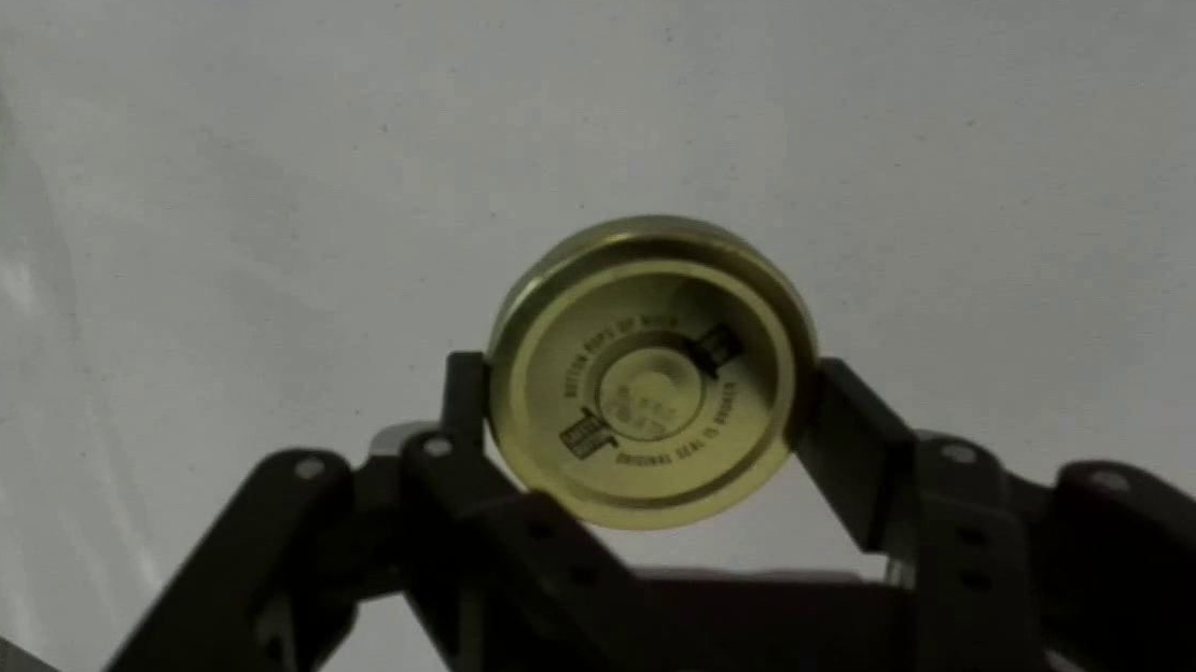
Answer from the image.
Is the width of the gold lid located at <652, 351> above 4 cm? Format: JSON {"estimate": true}
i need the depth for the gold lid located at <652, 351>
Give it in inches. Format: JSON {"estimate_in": 5.9}
